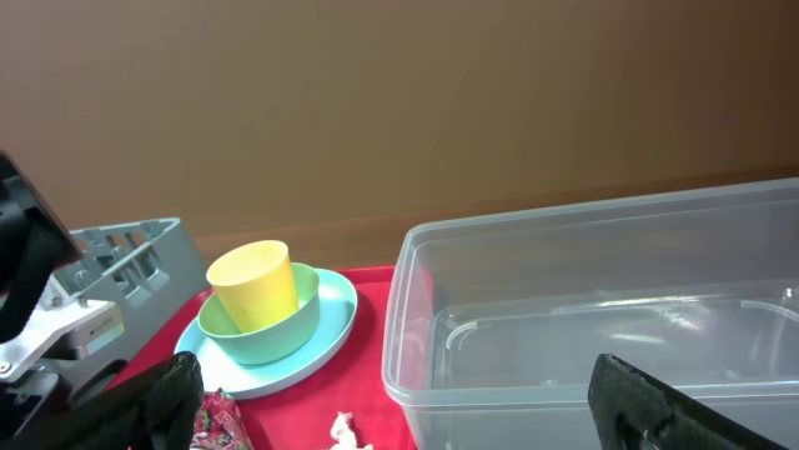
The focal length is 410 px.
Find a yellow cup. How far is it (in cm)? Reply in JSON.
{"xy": [251, 276], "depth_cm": 35.0}
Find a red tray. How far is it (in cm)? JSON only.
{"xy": [290, 416], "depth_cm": 31.7}
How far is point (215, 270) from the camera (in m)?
0.367
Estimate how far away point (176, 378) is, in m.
0.084
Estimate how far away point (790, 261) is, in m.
0.318
